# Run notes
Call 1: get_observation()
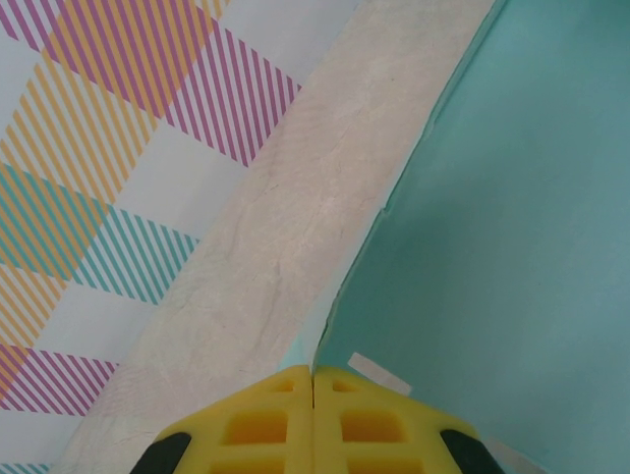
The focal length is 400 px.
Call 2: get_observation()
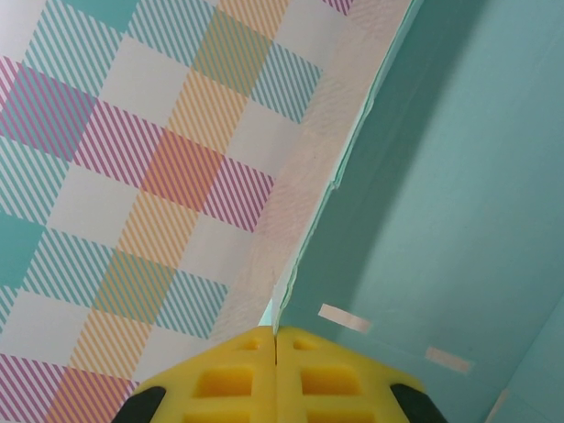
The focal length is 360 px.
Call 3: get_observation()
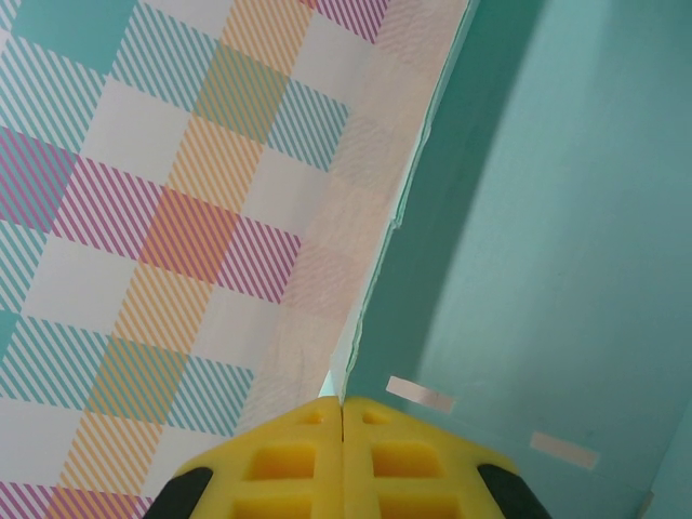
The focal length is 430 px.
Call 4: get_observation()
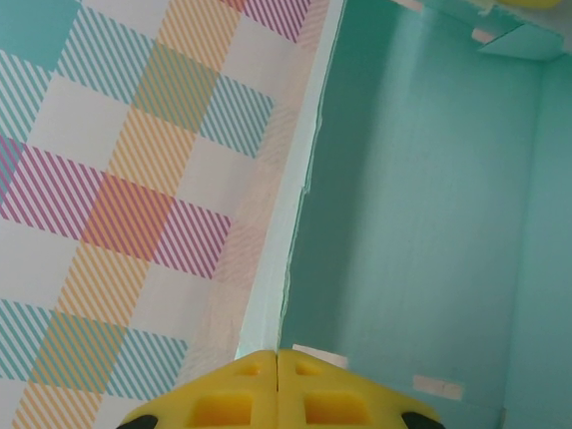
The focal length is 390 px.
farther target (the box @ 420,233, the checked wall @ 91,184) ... The checked wall
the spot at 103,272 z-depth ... 18.6 in
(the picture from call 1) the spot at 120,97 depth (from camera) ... 11.9 in
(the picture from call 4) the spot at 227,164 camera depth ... 20.7 in
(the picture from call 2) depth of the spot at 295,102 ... 20.8 in
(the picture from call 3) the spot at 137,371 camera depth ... 18.9 in
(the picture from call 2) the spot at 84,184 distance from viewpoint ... 18.0 in
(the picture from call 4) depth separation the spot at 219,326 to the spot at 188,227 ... 3.5 in
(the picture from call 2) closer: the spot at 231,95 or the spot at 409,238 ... The spot at 409,238
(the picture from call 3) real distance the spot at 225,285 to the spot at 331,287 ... 6.9 in
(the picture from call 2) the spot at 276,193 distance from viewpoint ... 19.4 in
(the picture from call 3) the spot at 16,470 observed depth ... 17.6 in
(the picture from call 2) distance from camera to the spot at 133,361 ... 20.0 in
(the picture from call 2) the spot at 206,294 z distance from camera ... 20.8 in
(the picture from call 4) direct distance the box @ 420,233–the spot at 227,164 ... 16.8 in
